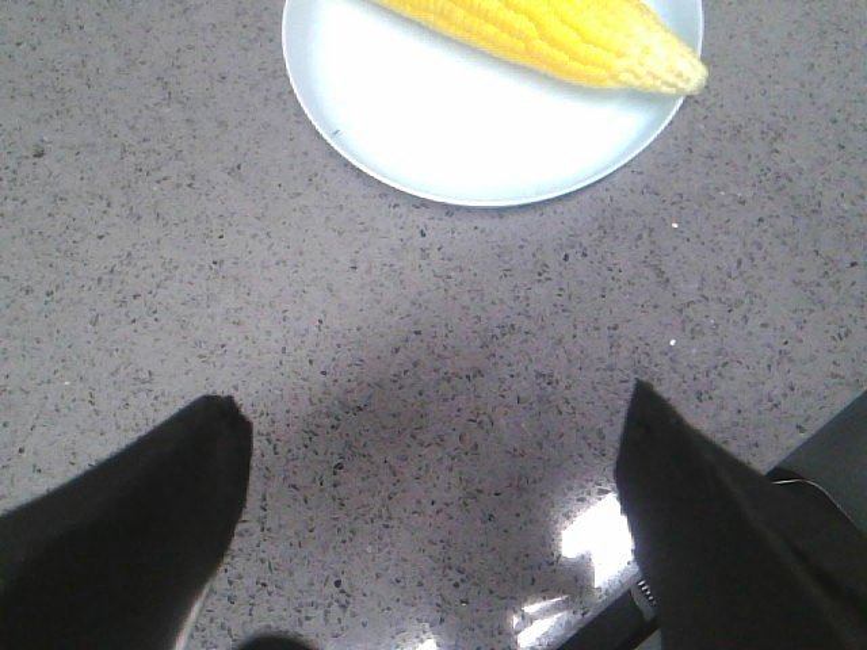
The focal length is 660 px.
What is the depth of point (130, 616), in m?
0.079
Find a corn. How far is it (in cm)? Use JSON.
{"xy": [603, 44], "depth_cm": 26.2}
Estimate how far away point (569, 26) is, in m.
0.263
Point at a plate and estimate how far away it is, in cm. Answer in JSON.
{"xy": [450, 122], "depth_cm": 29.9}
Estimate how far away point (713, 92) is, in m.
0.300
